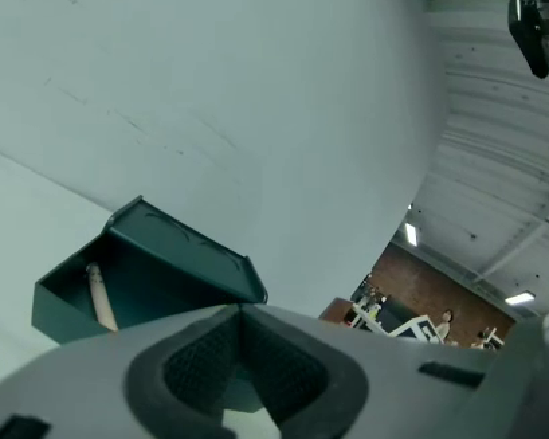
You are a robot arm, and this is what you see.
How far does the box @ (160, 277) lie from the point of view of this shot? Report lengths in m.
0.238 meters

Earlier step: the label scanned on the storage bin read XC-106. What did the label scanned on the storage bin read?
XC-106

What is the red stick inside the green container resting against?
The stick in the green container isn't red; it is a pale beige and leans against the container's side.

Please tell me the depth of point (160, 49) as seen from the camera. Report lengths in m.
0.267 meters

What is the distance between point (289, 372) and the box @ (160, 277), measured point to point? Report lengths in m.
0.228 meters

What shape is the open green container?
Rectangular box

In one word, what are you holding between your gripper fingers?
Nothing

